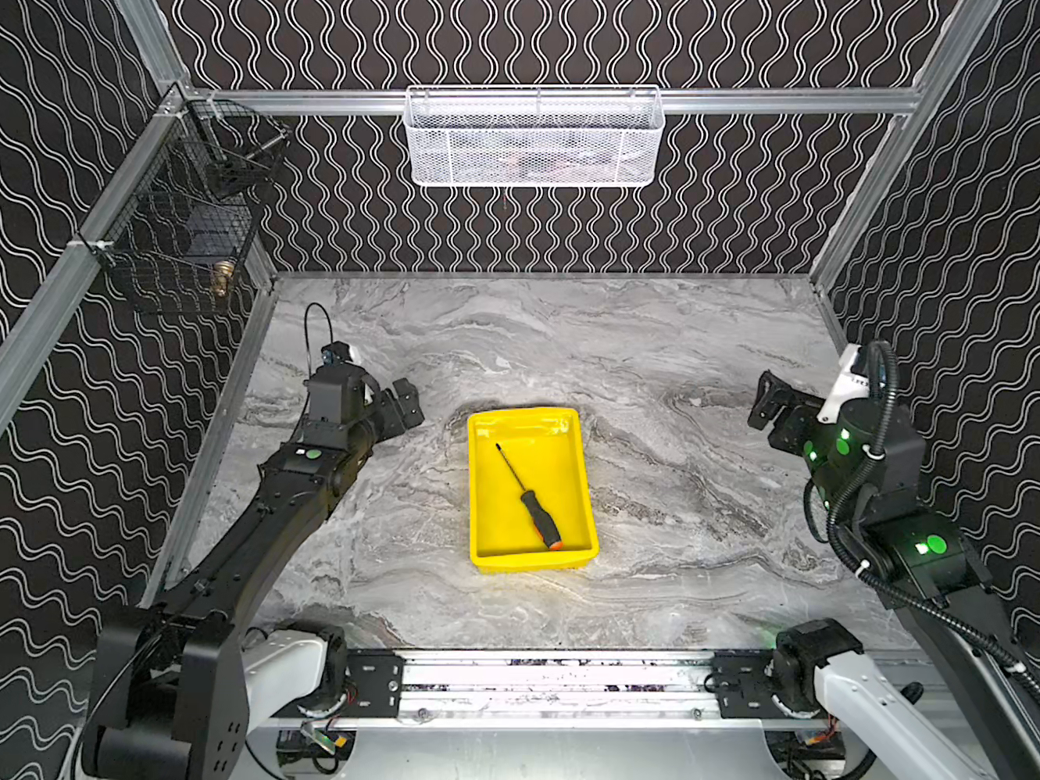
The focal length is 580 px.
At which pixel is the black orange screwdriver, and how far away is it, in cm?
(542, 524), 87.6 cm
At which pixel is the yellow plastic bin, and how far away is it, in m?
(545, 449), 0.965 m
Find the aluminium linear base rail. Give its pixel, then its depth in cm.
(437, 689), 76.8 cm
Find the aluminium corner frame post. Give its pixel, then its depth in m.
(875, 189), 1.067 m
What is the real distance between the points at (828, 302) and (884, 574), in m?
0.894
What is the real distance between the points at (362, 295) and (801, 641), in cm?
94.4
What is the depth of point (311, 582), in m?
0.846
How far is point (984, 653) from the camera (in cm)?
44.5
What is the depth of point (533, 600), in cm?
83.0
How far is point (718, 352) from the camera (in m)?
1.113
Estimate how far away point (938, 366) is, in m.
0.916
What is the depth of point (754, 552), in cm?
87.2
